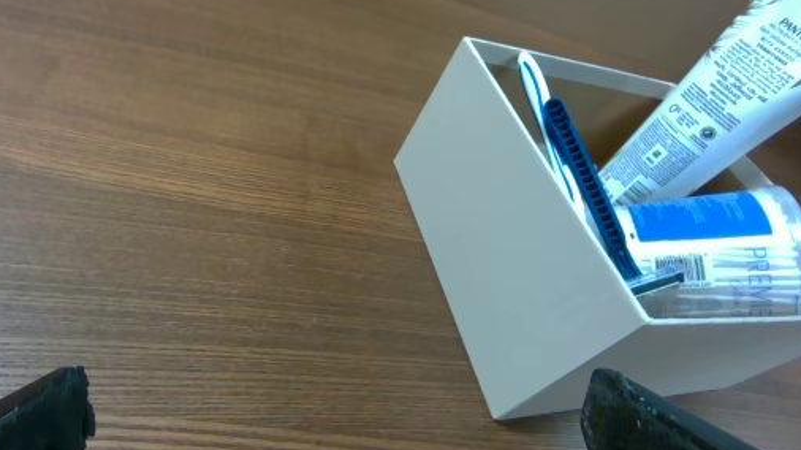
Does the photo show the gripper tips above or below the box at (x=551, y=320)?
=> Below.
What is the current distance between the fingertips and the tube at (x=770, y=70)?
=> Roughly 12in.
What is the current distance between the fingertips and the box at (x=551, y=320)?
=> Roughly 6in.
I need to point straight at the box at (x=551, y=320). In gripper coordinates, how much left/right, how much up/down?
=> Right 4in / down 3in.
